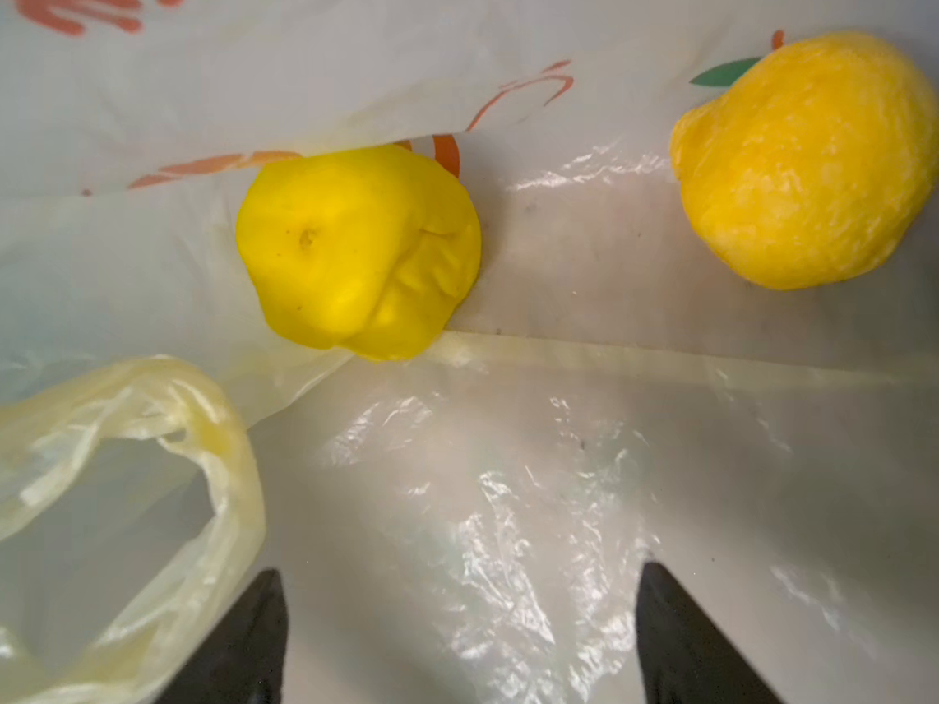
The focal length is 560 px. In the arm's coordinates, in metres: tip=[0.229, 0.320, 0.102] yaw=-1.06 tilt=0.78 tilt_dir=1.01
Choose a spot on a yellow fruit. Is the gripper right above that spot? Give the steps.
Yellow fruit: pixel (809, 160)
Spot straight below the gripper: (567, 503)
Offset right in the image ≈ 0.068 m
Offset up in the image ≈ 0.079 m
Image right, in the arm's axes = (cos(yaw), sin(yaw)) = (cos(-1.06), sin(-1.06)) = (0.489, -0.872)
Image up, in the arm's axes = (-sin(yaw), cos(yaw)) = (0.872, 0.489)
Move = offset right · image right + offset up · image up = 0.068 · (0.489, -0.872) + 0.079 · (0.872, 0.489) = (0.102, -0.021) m
Target = tip + move = (0.229, 0.320) + (0.102, -0.021) = (0.331, 0.299) m
Length of the move = √(0.102² + (-0.021)²) = 0.104 m
Lined up (within 0.02 m)? 0.104 ≥ 0.02, so no
